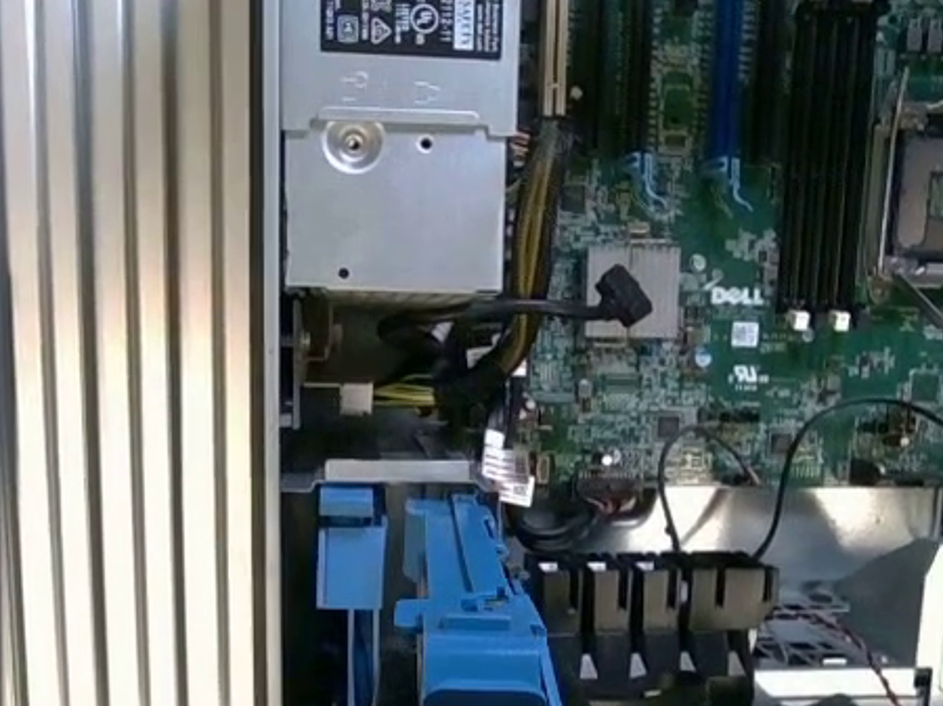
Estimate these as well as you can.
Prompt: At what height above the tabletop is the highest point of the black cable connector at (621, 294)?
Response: 8.5 centimetres

